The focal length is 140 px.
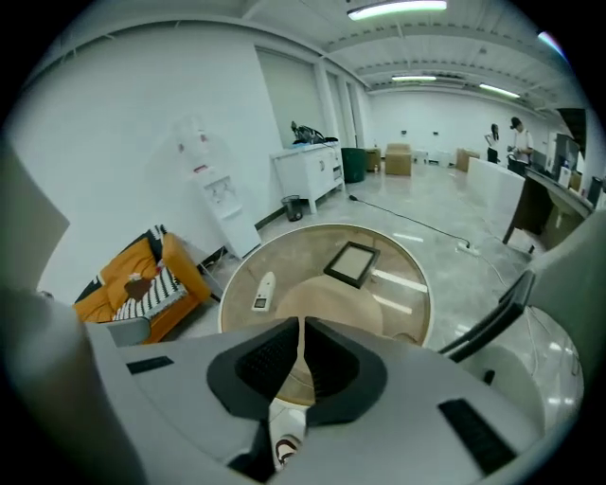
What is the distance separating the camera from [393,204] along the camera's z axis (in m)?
1.64

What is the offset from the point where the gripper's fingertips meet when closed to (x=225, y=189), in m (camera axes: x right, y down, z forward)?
(-0.639, -0.546, 0.973)

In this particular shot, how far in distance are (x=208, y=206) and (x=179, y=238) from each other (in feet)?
1.55

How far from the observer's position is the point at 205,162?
92.8 centimetres

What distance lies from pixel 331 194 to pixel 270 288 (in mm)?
2238

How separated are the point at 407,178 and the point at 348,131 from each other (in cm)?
217.3

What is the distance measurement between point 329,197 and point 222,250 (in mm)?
1729

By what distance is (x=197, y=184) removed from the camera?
2.968 ft

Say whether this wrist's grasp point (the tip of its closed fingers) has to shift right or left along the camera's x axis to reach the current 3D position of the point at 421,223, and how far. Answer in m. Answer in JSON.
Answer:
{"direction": "right", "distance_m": 1.224}

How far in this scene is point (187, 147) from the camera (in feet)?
2.58

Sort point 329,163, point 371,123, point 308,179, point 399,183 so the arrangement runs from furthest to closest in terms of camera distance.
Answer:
1. point 371,123
2. point 399,183
3. point 329,163
4. point 308,179

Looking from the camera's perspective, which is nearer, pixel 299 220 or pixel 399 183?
pixel 299 220

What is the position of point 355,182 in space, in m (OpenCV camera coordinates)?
(1.062, -1.329, 2.650)

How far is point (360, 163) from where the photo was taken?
2.38 m

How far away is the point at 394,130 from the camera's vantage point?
377.0 centimetres

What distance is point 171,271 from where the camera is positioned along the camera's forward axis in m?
0.64

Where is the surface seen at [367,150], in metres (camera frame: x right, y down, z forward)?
(1.587, -2.397, 2.935)

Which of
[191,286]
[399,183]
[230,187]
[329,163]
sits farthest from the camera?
[399,183]

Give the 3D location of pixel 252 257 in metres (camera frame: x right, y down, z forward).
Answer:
(-0.201, 0.035, 0.557)

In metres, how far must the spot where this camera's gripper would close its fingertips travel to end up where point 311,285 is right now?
0.61

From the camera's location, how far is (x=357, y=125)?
350.2 centimetres

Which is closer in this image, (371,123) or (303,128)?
(303,128)

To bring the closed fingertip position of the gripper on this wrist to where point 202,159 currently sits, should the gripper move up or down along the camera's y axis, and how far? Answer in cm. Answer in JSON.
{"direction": "up", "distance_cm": 75.9}

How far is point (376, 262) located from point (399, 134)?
20.380 feet

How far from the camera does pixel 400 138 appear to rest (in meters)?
3.85

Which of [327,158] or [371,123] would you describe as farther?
[371,123]

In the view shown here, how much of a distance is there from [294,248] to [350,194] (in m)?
1.91
